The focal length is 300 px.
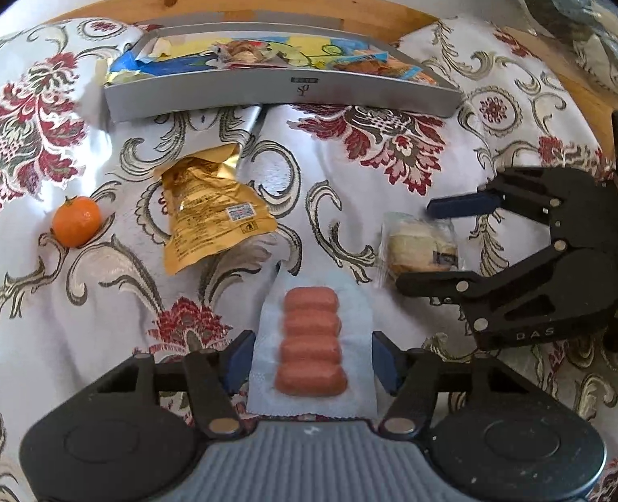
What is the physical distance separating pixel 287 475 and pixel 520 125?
369 mm

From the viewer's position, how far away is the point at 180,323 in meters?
0.15

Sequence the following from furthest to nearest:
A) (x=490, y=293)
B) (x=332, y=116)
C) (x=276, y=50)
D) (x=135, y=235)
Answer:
(x=276, y=50)
(x=332, y=116)
(x=135, y=235)
(x=490, y=293)

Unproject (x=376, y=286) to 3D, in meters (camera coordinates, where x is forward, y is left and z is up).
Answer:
(0.189, -0.043, -0.023)

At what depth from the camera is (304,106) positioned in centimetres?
24.4

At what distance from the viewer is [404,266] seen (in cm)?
18.8

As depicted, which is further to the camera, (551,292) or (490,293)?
(490,293)

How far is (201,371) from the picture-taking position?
3.20 inches

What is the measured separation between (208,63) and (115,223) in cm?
23.8

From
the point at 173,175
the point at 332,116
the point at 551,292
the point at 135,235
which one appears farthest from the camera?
the point at 332,116

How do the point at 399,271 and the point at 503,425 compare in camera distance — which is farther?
the point at 399,271

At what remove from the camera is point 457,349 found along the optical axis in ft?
0.51

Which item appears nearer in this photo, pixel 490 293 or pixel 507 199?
pixel 490 293

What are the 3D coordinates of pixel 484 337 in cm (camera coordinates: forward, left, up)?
(11.9, -8.3, -4.0)

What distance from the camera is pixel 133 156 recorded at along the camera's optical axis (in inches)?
8.39

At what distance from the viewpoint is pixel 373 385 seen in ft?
0.44

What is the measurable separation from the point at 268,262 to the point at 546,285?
15.4 cm

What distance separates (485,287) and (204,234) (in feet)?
0.48

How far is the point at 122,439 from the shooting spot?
45 mm

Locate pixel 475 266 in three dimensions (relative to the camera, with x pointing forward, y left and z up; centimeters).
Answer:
(21.0, -13.1, -1.1)

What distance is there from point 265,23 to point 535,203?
1.426 ft

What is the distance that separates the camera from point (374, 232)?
21.1 cm

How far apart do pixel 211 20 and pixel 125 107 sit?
26.7 centimetres
